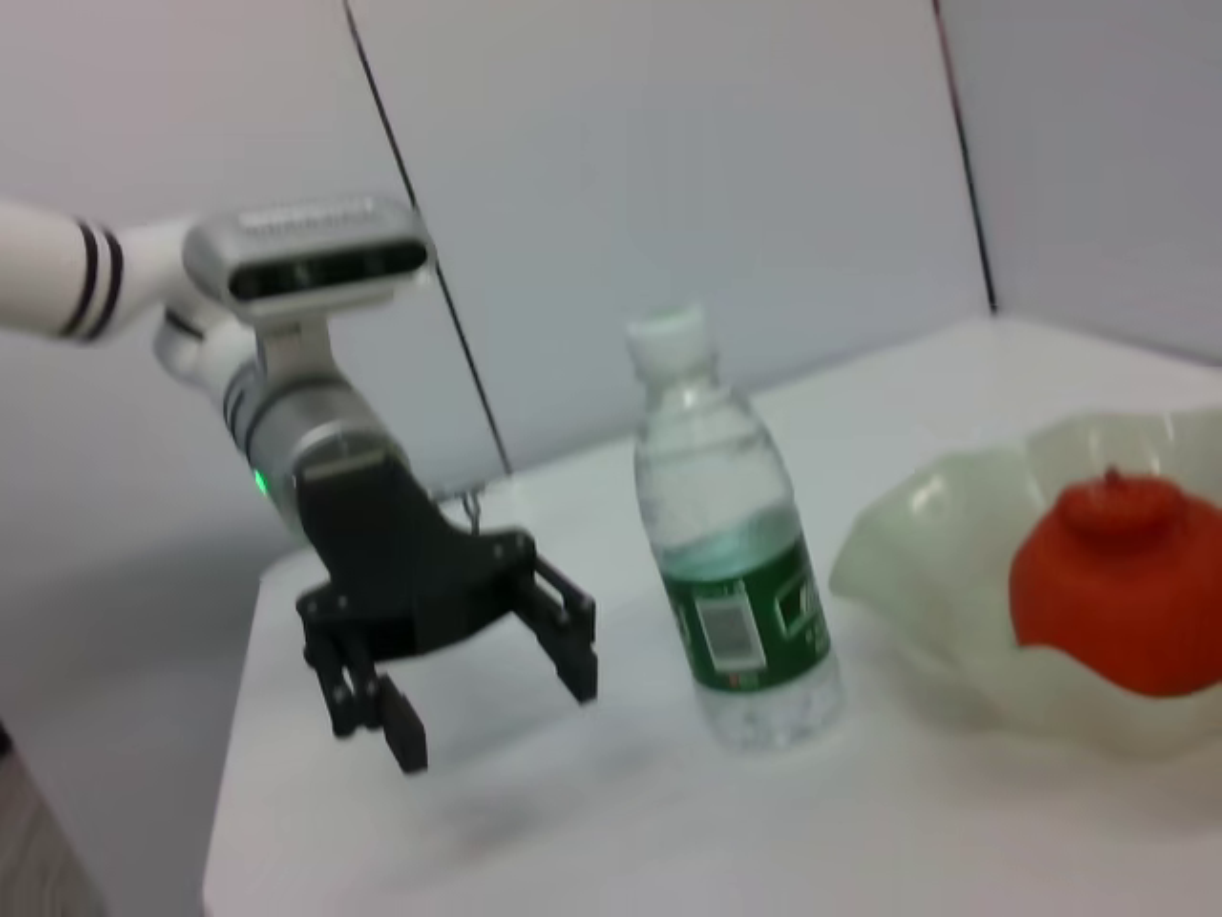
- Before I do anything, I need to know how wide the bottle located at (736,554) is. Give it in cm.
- ~5.8 centimeters
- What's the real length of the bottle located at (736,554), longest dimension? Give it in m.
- ~0.177 meters
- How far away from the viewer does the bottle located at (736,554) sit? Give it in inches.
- ~17.0 inches
